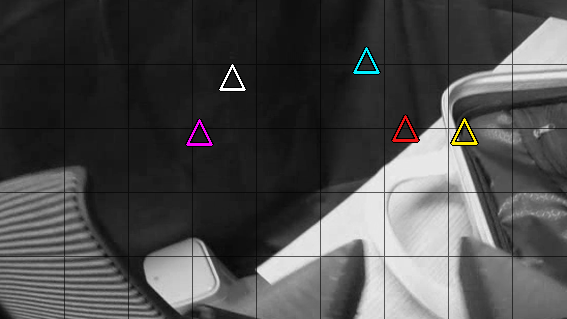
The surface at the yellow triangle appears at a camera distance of 9.0 in.
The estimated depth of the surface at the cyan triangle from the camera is 30.4 in.
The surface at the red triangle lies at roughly 35.4 in from the camera.
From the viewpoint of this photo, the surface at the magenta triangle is 24.9 in away.
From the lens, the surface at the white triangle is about 23.9 in away.
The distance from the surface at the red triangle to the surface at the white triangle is 21.3 in.
